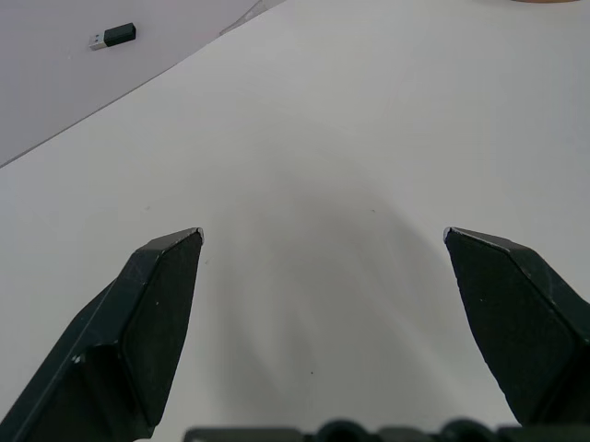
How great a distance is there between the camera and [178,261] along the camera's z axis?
83mm

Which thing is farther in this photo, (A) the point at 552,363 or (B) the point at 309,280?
(B) the point at 309,280

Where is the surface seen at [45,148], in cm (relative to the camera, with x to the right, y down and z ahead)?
(-12.4, -3.7, 17.9)

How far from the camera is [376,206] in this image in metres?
0.142

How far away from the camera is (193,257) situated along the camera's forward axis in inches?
3.90

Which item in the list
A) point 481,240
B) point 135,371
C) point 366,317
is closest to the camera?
point 135,371

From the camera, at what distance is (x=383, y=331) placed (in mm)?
118

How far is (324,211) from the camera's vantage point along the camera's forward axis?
0.144 meters

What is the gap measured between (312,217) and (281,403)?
67 mm

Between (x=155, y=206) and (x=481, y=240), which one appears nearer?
(x=481, y=240)

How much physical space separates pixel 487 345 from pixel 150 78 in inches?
7.61

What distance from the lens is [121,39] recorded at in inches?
8.12

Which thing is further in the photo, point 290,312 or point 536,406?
point 290,312

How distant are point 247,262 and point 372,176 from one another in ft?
0.201

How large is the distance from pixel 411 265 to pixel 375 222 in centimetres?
2.2

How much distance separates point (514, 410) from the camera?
0.236 ft

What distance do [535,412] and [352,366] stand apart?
5.6 cm

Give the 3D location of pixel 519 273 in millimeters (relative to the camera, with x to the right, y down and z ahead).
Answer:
(44, 10, 71)

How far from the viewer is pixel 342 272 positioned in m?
0.131

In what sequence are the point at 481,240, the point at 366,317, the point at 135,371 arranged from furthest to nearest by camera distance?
the point at 366,317
the point at 481,240
the point at 135,371

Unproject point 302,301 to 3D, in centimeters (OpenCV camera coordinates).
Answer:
(0.3, 2.8, 12.8)

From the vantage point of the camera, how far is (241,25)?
0.203m
